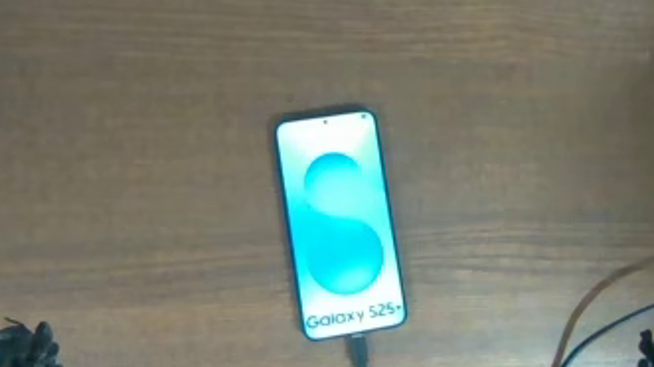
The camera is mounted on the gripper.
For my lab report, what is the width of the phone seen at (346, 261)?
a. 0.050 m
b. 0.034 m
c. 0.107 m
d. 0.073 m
d.
